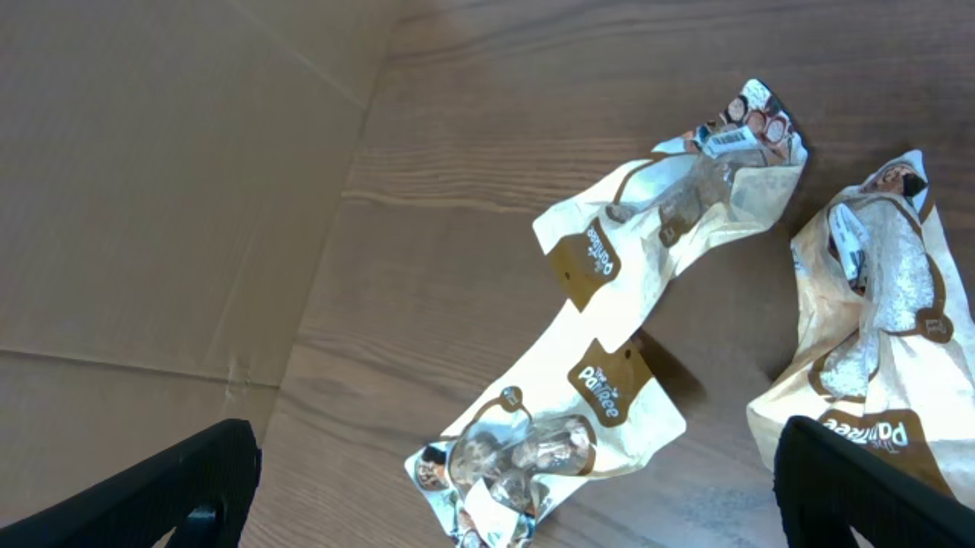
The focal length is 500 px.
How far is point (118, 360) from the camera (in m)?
0.470
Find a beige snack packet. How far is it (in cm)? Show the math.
Pixel: (698, 197)
Edges: (565, 289), (800, 139)
Size in pixels = √((800 − 565)² + (289 − 139)²) = 279 px
True size ≈ 20.9 cm
Distance = focal length × true size / size in pixels = 500 × 20.9 / 279 = 37.5 cm
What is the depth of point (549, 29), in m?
0.557
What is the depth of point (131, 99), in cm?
45.9
